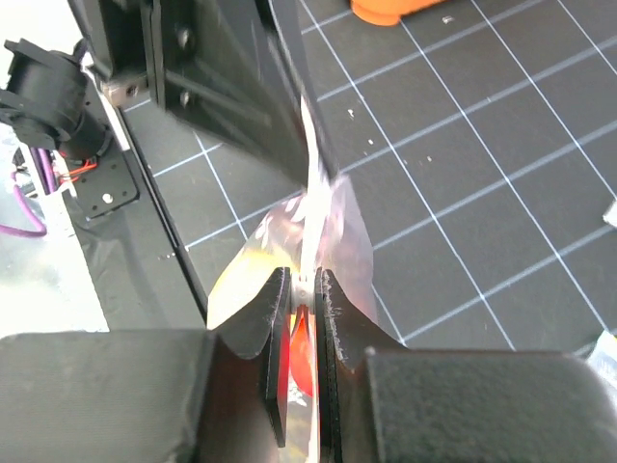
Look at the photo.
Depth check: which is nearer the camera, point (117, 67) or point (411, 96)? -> point (117, 67)
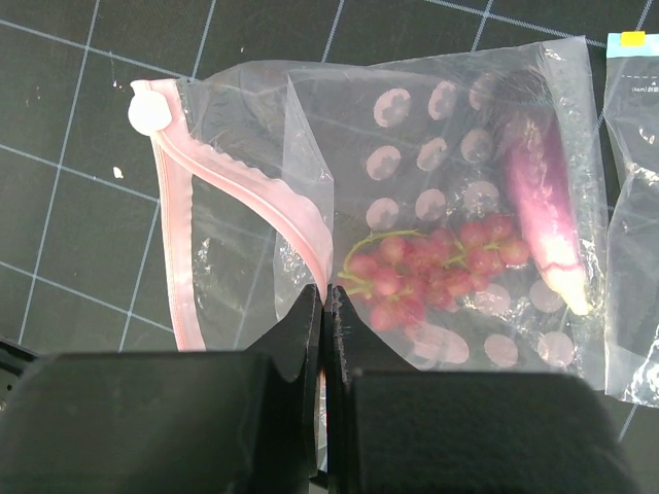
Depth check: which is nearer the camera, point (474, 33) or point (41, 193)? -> point (474, 33)
